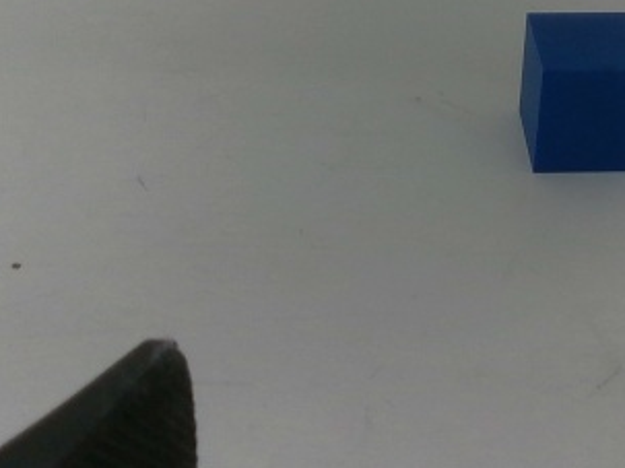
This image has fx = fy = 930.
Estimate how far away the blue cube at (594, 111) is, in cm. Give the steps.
Physical span ≈ 6.9 cm
Edges: (594, 13), (594, 172)
Apparent span = 172 - 13 = 159 px
Depth = focal length · physical span / apparent span = 930 · 6.9 / 159 = 40.4 cm
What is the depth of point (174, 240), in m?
0.36
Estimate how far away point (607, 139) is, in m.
0.39
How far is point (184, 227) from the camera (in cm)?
36.6
